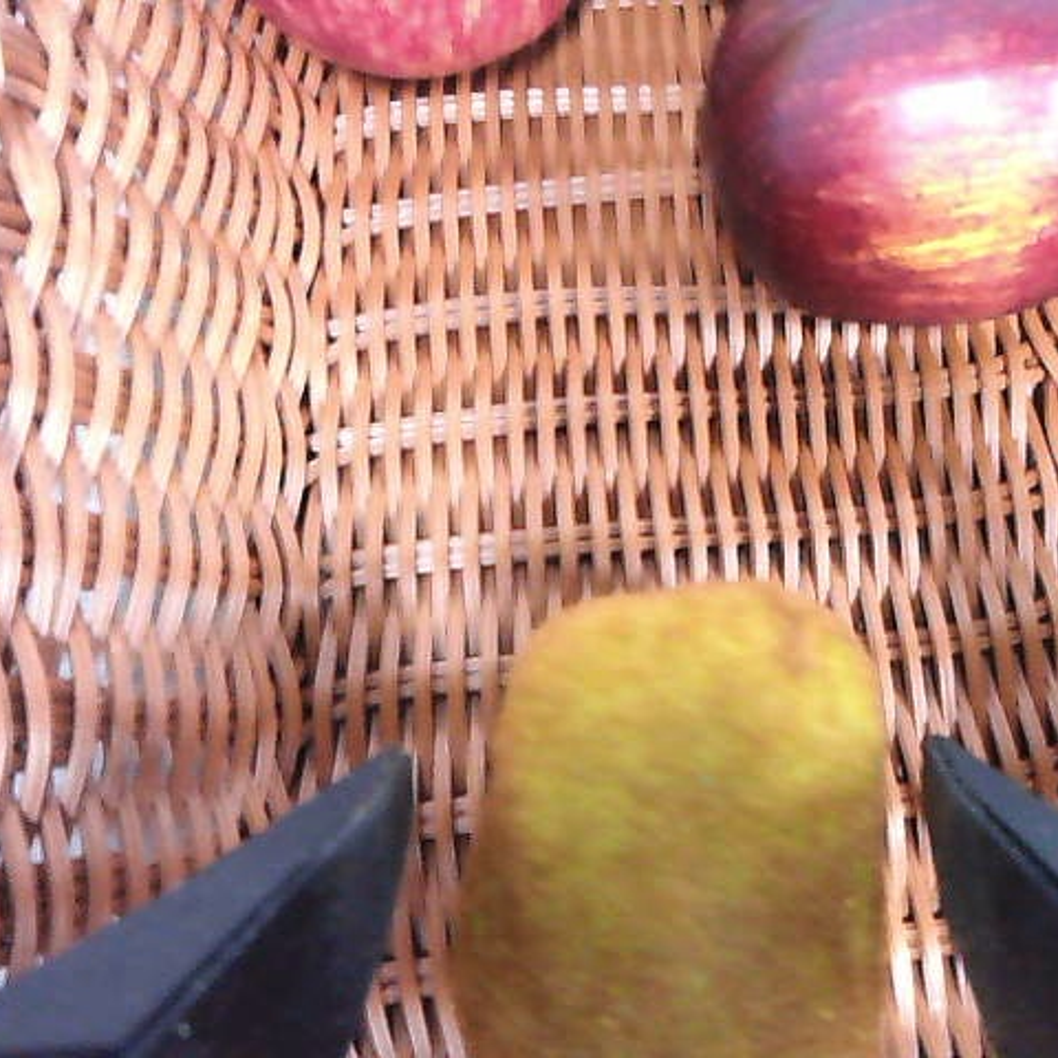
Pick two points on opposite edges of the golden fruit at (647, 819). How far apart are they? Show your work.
Physical span ≈ 4.6 cm
Opposite edges: (479, 819), (884, 819)
Apparent span = 884 - 479 = 405 px
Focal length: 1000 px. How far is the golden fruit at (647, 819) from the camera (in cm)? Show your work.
Distance from the camera = focal length × physical span / apparent span = 1000 × 4.6 / 405 = 11.4 cm
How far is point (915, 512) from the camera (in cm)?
17.5
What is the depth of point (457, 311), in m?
0.180
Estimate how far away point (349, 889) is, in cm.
10.2
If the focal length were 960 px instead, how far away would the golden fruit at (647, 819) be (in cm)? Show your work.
Distance from the camera = focal length × physical span / apparent span = 960 × 4.6 / 405 = 10.9 cm
